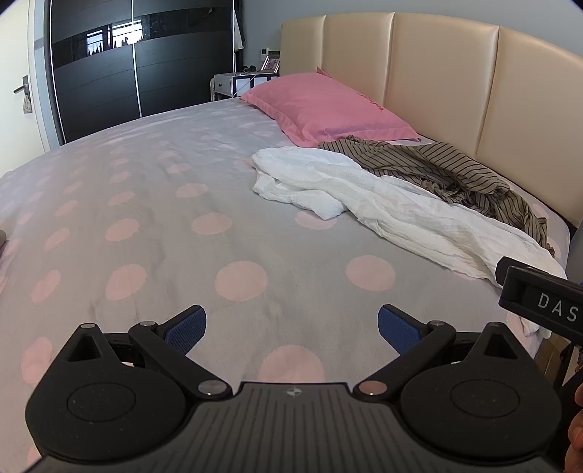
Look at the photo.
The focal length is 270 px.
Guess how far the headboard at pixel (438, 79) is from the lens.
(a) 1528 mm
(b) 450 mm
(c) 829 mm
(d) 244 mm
c
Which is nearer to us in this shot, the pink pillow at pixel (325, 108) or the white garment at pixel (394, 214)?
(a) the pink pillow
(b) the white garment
b
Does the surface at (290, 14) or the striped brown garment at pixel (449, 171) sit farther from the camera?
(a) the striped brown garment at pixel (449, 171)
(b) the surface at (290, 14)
b
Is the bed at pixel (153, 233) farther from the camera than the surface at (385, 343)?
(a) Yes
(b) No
a
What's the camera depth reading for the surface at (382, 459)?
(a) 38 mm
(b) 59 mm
a
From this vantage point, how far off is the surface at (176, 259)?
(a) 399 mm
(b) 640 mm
a
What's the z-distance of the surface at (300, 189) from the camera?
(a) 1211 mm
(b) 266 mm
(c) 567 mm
c
